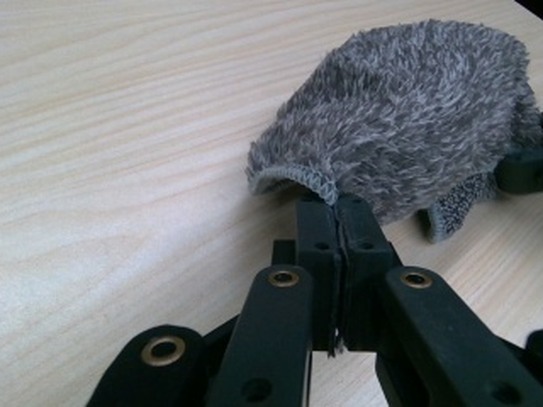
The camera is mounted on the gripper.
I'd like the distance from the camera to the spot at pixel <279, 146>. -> roughly 14.2cm
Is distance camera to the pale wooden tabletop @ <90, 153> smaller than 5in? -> nope
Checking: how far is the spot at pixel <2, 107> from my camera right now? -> roughly 17.1cm
